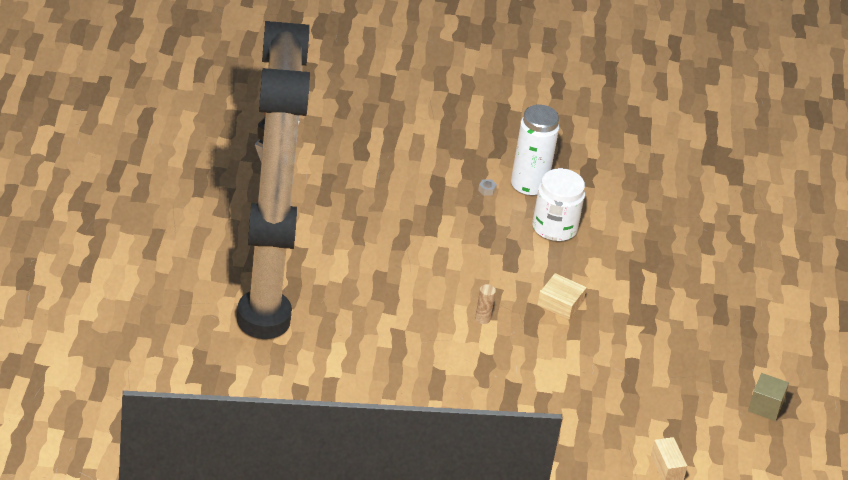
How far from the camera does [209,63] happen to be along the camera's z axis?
437.4 centimetres

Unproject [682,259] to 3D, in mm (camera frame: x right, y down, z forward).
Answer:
(421, 32, 4131)

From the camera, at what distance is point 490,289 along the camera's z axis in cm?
393.5

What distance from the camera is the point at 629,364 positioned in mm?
3935

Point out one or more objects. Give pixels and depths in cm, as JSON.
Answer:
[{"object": "nut", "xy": [490, 187], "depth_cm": 420.9}, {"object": "cylinder", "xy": [485, 304], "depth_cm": 393.8}]

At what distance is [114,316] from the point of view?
3.889 metres

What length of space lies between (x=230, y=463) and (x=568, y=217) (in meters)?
1.057

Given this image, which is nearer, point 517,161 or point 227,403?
point 227,403

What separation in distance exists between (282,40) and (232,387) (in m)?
0.530

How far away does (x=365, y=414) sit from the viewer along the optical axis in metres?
3.152

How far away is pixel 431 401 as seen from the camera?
382.8 centimetres

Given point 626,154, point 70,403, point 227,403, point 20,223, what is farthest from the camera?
point 626,154

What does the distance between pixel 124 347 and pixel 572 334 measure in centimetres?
69.9

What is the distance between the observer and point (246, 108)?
4.295 meters

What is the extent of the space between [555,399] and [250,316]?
48.2 centimetres

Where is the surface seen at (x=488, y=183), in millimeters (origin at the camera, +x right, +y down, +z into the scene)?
(107, -94, 4205)

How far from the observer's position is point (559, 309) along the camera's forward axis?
399.2cm

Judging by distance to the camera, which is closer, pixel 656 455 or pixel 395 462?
pixel 395 462
